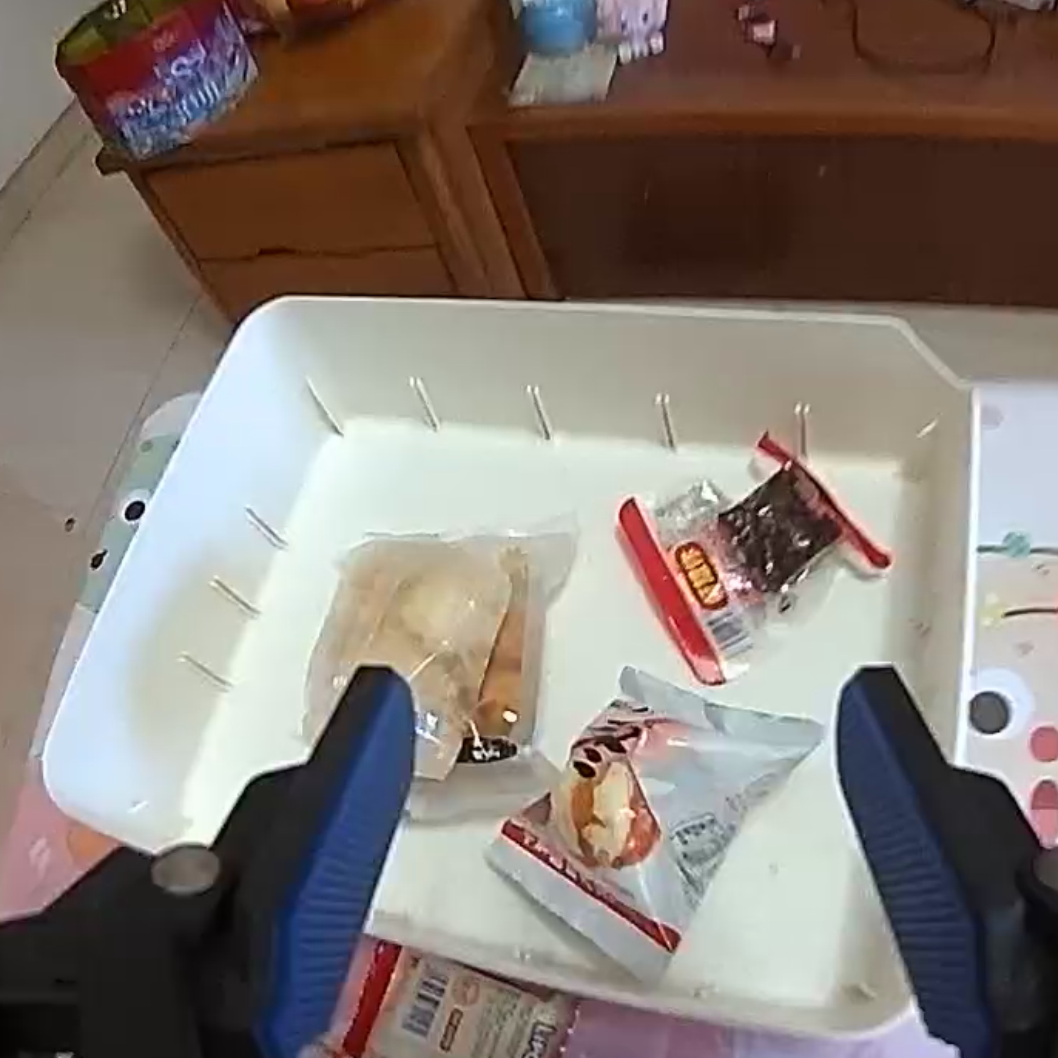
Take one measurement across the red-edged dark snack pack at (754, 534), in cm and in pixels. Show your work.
Actual size ≈ 8.3 cm
Opposite edges: (654, 605), (826, 485)
Size in pixels = √((826 - 654)² + (605 - 485)²) = 210 px
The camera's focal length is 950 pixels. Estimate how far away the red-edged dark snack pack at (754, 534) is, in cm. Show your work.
Depth = focal length · actual size / size in pixels = 950 · 8.3 / 210 = 37.5 cm
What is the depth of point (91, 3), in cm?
210.3
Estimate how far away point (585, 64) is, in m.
1.153
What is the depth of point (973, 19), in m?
1.090
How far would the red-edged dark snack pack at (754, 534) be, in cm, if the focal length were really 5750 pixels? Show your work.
Depth = focal length · actual size / size in pixels = 5750 · 8.3 / 210 = 227.3 cm
